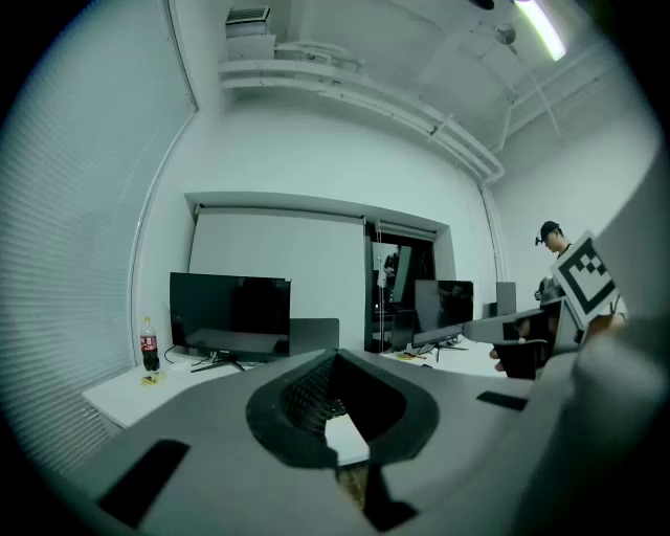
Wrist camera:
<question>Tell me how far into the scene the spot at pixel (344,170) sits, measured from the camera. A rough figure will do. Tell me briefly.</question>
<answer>Approximately 1126 millimetres.</answer>
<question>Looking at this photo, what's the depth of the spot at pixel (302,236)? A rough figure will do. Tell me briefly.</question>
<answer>The spot at pixel (302,236) sits about 1099 millimetres away.</answer>
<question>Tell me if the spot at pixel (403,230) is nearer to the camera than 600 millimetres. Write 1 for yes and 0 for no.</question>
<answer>0</answer>
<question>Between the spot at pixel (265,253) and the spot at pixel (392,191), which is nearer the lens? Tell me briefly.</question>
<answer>I'd say the spot at pixel (265,253).</answer>
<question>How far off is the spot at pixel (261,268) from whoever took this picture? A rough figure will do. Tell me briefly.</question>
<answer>Its depth is about 1000 millimetres.</answer>
